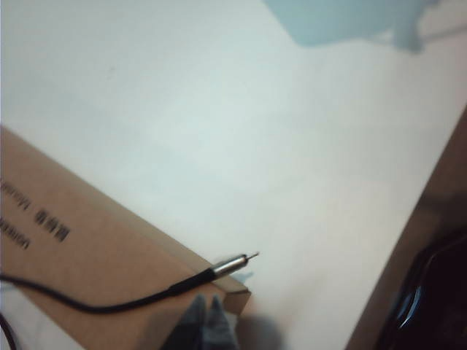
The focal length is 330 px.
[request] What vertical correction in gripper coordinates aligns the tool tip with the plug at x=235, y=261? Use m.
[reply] Shift 0.043 meters down.
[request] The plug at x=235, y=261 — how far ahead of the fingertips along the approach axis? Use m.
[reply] Something like 0.065 meters.
